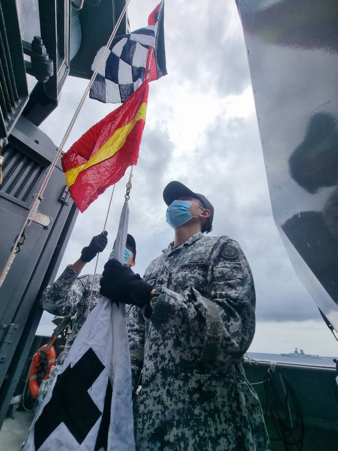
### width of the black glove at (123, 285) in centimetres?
Approx. 10.8cm

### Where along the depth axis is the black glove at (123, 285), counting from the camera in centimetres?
Approx. 70.5cm

